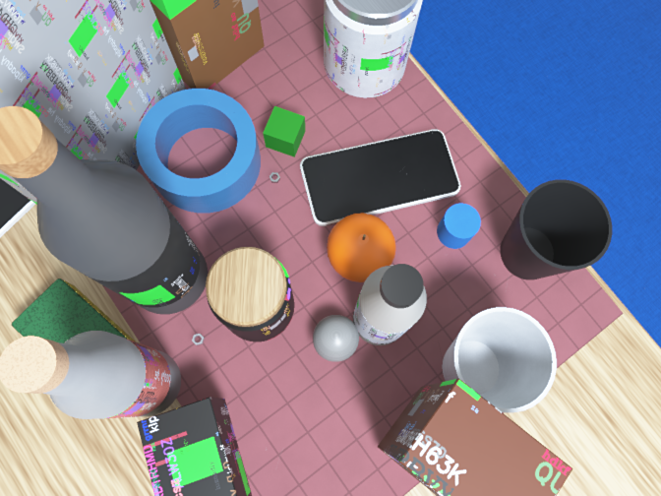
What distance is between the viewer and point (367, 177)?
59.8cm

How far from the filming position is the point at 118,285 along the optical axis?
436mm

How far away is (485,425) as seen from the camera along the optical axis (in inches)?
15.38

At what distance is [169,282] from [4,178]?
16.1 cm

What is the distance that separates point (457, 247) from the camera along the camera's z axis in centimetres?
58.3

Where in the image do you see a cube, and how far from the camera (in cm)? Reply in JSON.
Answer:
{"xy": [284, 131], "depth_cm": 58.3}

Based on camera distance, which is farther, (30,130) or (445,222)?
(445,222)

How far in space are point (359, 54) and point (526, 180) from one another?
1.152 metres

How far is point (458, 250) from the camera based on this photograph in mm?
588

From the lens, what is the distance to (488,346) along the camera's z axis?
1.830 ft

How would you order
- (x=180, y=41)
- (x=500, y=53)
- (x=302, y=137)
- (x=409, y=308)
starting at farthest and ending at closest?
(x=500, y=53), (x=302, y=137), (x=180, y=41), (x=409, y=308)

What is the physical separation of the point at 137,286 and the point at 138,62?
20.4 centimetres

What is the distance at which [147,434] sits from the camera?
1.517 ft

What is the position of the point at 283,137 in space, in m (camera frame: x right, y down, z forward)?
(-0.046, -0.109, 0.582)

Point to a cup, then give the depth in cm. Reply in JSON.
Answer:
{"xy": [557, 231], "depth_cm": 57.0}

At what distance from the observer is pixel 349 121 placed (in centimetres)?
62.3

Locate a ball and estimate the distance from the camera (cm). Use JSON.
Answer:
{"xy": [335, 338], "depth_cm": 52.0}

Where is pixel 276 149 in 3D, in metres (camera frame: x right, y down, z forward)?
(-0.055, -0.101, 0.607)

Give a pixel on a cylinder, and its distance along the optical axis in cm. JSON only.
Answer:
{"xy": [458, 225], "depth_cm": 55.5}

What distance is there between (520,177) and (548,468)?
1304 millimetres

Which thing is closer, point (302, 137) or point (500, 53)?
point (302, 137)
